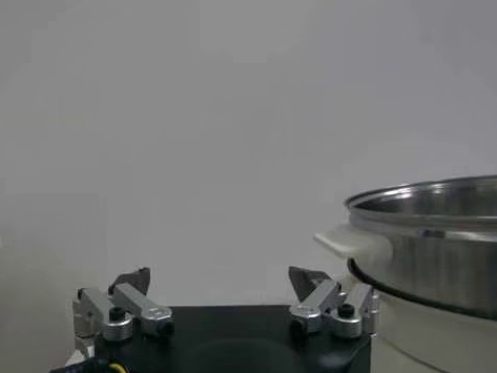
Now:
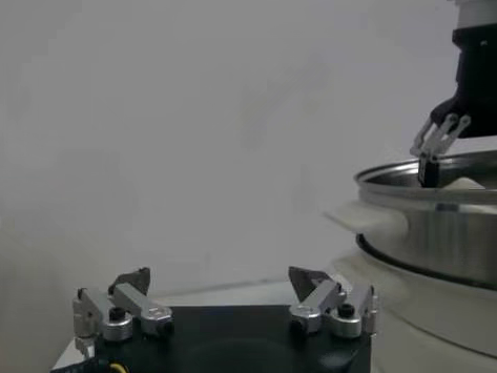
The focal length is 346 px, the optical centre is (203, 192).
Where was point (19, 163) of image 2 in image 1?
[22, 184]
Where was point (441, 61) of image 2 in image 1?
[435, 87]
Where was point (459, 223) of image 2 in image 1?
[445, 249]
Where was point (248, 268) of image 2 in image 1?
[246, 290]
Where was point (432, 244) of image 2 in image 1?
[418, 270]
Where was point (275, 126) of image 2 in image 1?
[273, 149]
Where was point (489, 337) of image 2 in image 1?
[477, 365]
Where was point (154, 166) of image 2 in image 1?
[154, 188]
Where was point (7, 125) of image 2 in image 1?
[12, 147]
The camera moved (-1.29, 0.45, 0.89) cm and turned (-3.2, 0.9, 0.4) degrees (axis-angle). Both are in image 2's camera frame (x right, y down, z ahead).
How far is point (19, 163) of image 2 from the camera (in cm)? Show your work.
Same point in image 1: (22, 184)
Lens distortion: small
Without the rotation = (22, 184) rotated by (3.2, -0.9, -0.4) degrees = (14, 166)
Parallax in x = 14 - 19 = -5 px, too small to triangulate
Depth ~ 64.7 cm
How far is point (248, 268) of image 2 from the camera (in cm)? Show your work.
Same point in image 1: (246, 290)
Lens distortion: small
Without the rotation = (246, 290) rotated by (3.2, -0.9, -0.4) degrees = (241, 269)
Parallax in x = 241 - 248 = -7 px, too small to triangulate
Depth ~ 68.1 cm
